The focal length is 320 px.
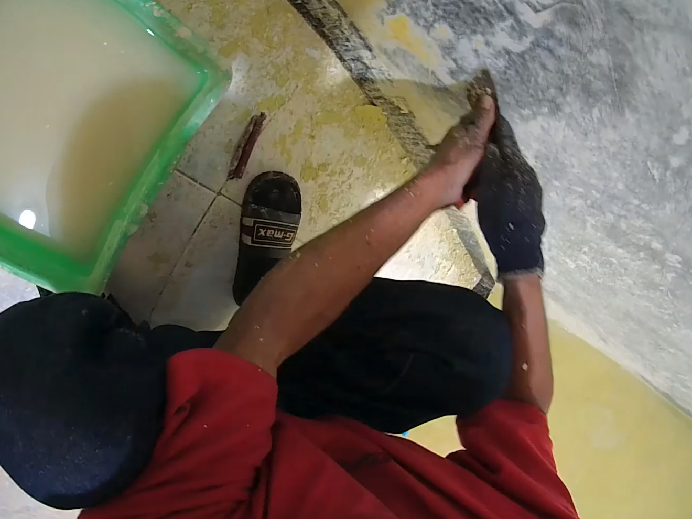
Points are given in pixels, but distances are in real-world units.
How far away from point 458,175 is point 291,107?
30.1 centimetres

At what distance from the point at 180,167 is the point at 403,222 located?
1.053ft

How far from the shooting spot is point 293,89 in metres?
0.45

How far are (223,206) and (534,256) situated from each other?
0.43 m

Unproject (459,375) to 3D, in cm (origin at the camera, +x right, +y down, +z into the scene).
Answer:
(9.7, 9.9, 25.1)

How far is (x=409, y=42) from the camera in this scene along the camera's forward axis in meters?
0.33

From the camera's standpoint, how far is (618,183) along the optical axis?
27.7cm

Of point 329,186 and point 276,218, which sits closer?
point 276,218

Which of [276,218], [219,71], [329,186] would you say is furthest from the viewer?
[329,186]

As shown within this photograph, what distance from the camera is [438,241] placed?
3.231 feet

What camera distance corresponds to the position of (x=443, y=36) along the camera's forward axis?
0.929ft

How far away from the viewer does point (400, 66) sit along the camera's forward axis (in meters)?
0.40

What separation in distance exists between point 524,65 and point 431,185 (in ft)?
0.55

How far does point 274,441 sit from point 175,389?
0.269 ft

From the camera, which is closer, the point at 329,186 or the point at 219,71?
the point at 219,71

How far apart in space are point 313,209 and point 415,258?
43.6cm

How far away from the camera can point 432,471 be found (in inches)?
8.08

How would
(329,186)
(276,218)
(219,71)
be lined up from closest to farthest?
(219,71)
(276,218)
(329,186)

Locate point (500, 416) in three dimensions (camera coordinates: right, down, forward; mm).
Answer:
(158, 161, 273)

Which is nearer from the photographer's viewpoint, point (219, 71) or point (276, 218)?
point (219, 71)

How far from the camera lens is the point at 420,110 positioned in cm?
48.3

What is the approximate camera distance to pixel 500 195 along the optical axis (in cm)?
27.0

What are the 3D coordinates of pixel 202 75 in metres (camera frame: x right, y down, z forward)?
(-0.161, -0.206, 0.291)
